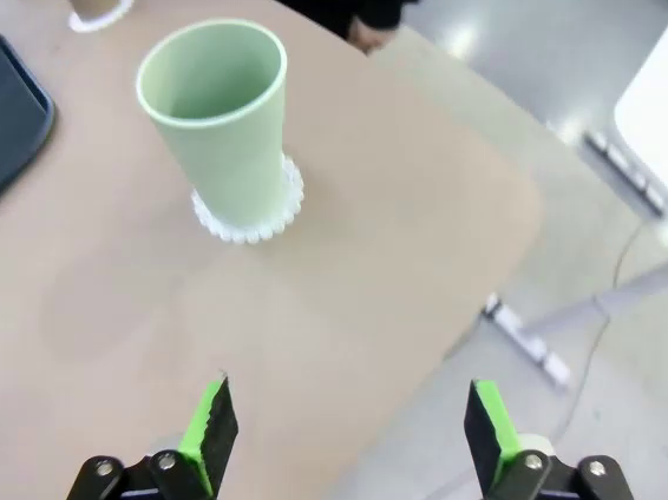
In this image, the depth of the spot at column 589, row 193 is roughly 146.4 cm.
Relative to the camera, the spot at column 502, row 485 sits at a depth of 7.8 cm.
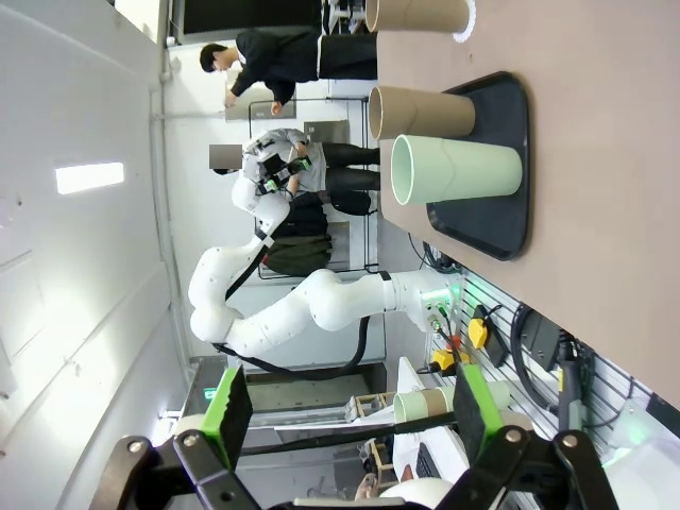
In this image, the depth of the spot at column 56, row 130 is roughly 215.5 cm.
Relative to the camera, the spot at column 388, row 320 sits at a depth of 448.2 cm.
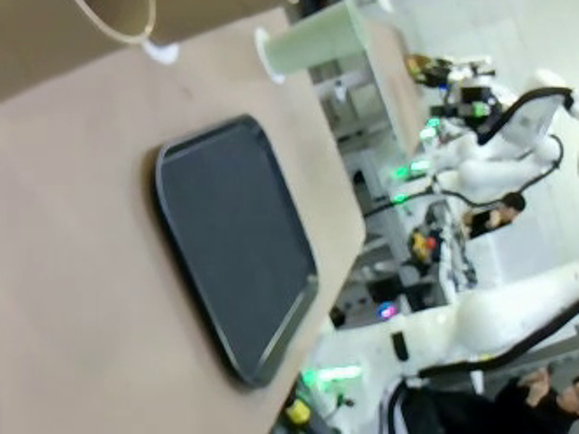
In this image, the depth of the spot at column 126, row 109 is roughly 58.6 cm.
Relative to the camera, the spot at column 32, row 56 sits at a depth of 28.5 cm.
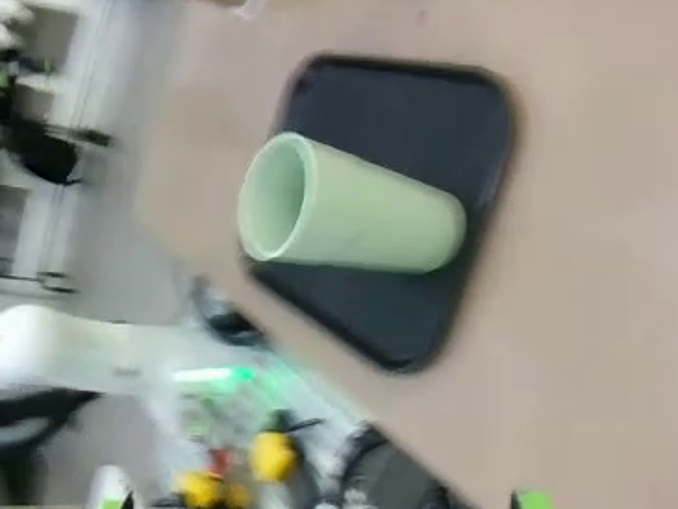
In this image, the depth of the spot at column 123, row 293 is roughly 345.7 cm.
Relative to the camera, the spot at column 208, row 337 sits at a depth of 103.8 cm.
